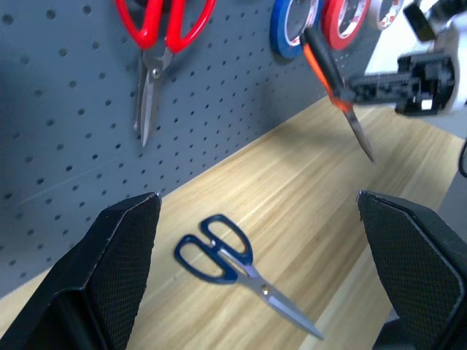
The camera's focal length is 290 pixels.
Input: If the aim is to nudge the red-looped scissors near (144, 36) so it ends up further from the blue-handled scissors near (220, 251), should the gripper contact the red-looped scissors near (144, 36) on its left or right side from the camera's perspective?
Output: Right.
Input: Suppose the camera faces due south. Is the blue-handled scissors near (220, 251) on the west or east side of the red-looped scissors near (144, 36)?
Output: West.
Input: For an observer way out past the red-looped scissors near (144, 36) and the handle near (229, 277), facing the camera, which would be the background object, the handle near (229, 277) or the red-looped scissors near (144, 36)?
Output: The red-looped scissors.
